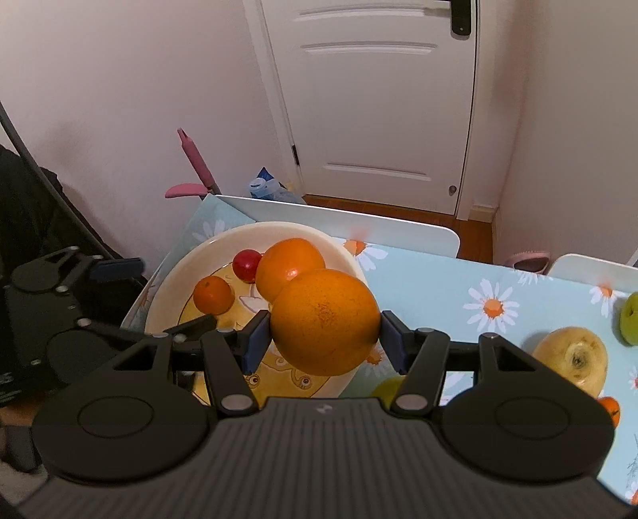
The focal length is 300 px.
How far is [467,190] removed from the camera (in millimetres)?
1174

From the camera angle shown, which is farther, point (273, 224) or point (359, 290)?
point (273, 224)

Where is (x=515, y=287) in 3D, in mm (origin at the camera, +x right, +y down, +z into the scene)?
(183, 38, 238)

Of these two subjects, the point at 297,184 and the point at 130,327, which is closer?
the point at 130,327

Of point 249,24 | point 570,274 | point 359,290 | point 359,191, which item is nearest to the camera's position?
point 359,290

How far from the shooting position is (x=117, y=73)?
51.0cm

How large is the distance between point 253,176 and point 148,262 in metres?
0.595

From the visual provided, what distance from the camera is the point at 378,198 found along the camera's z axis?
1.408 metres

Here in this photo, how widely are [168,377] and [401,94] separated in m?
1.127

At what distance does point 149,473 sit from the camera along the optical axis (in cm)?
3.2

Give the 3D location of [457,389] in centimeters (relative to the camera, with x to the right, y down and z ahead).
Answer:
(10.4, 10.9, 19.3)

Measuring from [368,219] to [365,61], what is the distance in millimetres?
908

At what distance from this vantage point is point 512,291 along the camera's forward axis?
237 millimetres

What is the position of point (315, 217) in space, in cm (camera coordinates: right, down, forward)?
(-0.7, -3.0, 29.7)

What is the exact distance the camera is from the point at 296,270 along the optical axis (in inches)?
9.06

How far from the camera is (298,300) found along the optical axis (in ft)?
0.413

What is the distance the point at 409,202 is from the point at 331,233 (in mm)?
1137

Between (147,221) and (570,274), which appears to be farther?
(147,221)

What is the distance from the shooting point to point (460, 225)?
1282 millimetres

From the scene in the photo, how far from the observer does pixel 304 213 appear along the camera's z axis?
29.9cm

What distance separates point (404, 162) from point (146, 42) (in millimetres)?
1064

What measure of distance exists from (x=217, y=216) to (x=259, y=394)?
19.5 cm

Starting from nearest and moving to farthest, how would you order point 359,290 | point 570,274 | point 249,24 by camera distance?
point 359,290 → point 570,274 → point 249,24
